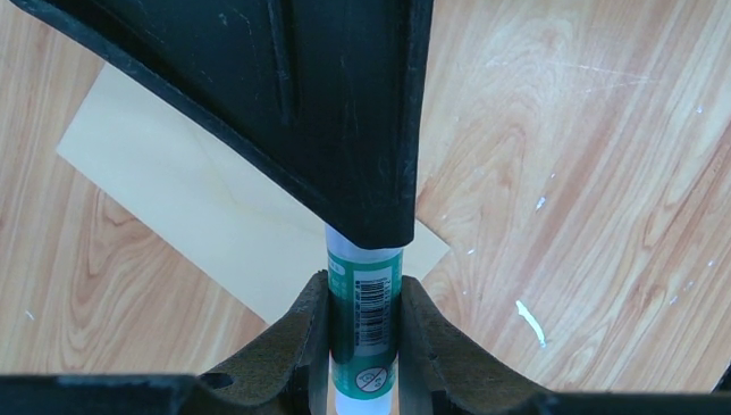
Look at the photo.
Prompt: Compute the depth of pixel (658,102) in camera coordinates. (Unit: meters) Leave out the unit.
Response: 0.253

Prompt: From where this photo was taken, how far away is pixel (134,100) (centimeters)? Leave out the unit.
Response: 28.9

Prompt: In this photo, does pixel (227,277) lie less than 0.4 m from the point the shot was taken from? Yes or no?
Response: yes

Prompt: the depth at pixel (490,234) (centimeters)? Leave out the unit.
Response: 27.6

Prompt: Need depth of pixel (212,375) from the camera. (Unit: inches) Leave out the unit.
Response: 2.9

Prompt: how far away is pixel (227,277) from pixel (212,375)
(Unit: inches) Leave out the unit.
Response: 9.3

